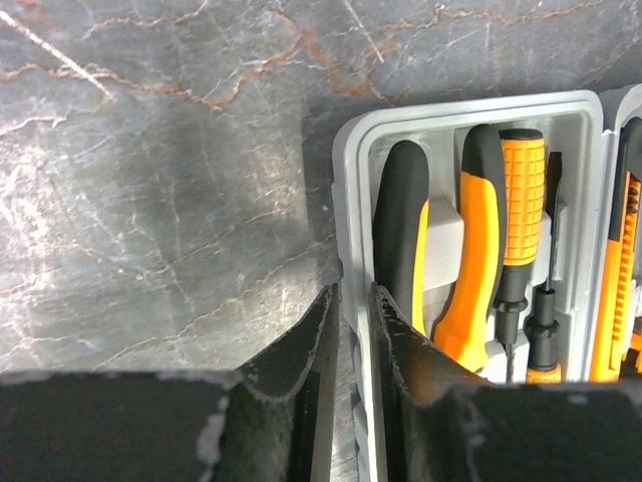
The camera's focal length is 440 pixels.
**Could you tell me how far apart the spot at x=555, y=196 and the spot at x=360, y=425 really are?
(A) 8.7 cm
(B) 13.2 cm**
(B) 13.2 cm

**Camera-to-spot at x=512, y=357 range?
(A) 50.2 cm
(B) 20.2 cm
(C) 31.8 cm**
(B) 20.2 cm

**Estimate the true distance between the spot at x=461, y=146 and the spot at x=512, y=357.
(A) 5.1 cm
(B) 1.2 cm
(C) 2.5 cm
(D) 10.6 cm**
(D) 10.6 cm

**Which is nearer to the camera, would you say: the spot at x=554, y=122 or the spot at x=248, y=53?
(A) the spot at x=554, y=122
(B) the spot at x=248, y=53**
(B) the spot at x=248, y=53

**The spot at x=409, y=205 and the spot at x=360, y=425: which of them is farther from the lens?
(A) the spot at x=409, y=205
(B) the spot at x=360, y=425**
(B) the spot at x=360, y=425

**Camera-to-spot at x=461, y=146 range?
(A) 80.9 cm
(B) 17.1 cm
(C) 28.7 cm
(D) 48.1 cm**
(B) 17.1 cm

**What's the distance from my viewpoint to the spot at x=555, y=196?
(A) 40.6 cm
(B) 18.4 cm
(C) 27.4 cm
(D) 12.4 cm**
(B) 18.4 cm

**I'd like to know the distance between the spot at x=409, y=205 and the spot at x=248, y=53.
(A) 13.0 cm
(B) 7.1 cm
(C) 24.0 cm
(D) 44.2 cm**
(B) 7.1 cm

